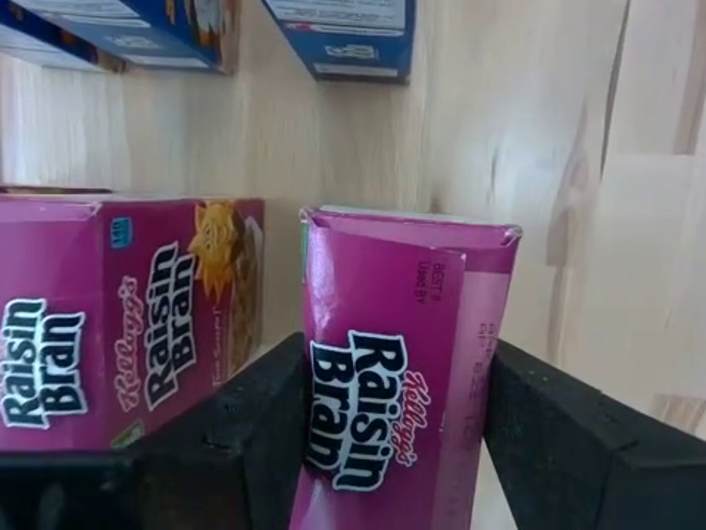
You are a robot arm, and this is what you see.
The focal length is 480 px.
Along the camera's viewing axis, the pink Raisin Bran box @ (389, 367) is 8.8 centimeters out.
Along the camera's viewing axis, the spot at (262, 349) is 23.0 centimeters out.
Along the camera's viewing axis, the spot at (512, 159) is 25.3 centimeters out.
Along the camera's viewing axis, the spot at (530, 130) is 25.0 centimeters out.
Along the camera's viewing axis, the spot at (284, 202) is 22.1 centimeters out.
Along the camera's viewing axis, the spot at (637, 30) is 23.9 centimeters out.
